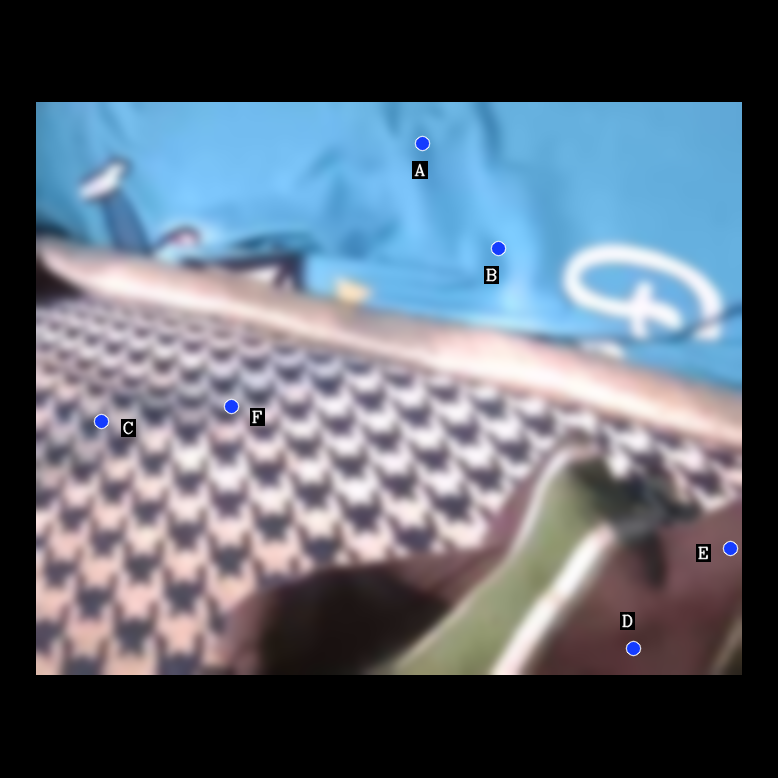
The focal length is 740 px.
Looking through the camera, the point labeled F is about 34 cm away.
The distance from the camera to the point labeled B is 37 cm.
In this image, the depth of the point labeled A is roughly 38 cm.
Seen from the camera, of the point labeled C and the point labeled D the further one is the point labeled C.
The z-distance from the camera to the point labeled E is 17 cm.
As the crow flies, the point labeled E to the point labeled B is 22 cm.
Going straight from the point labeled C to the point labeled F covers 6 cm.
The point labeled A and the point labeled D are 30 cm apart.
